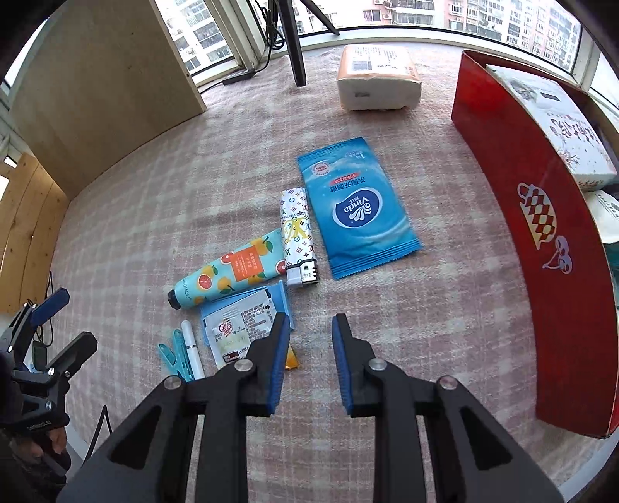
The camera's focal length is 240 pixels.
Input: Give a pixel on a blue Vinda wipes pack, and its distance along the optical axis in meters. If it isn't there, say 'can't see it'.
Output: column 358, row 209, 0.180 m
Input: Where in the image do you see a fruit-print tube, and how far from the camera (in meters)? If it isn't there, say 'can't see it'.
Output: column 228, row 273, 0.178 m
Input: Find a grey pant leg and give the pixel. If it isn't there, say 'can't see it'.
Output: can't see it
